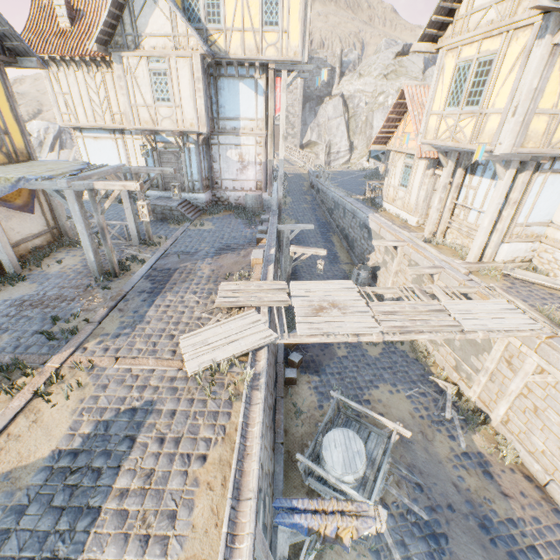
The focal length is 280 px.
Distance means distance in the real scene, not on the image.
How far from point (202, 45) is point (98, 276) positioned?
10237 millimetres

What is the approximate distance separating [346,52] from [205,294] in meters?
55.6

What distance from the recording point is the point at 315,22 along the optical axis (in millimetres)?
75562

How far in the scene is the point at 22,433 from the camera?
4598mm

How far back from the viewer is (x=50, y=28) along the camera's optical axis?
1372 centimetres

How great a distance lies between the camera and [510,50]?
7.50 metres

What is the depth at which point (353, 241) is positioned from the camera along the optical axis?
18.0 metres

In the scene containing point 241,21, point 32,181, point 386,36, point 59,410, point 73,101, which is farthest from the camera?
point 386,36

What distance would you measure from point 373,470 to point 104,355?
664cm

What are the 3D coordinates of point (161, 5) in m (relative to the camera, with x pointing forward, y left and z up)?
(11.68, 4.95, 11.44)

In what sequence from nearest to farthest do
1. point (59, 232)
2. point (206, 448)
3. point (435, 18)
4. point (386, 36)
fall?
1. point (206, 448)
2. point (435, 18)
3. point (59, 232)
4. point (386, 36)

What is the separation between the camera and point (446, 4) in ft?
29.1

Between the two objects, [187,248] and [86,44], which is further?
[86,44]

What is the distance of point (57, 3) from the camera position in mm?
13227

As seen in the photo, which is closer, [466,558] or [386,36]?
[466,558]

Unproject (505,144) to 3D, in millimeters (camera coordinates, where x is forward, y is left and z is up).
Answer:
(7824, -6296, 3778)

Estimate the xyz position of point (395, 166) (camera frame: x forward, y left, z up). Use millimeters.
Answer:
(16312, -6703, 6601)

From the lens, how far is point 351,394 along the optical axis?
9.03 m

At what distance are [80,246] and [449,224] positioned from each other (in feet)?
50.6

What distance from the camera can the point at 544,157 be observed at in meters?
8.40

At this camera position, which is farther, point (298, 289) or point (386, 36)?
point (386, 36)

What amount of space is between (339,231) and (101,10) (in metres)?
17.5

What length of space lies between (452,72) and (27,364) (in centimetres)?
1444
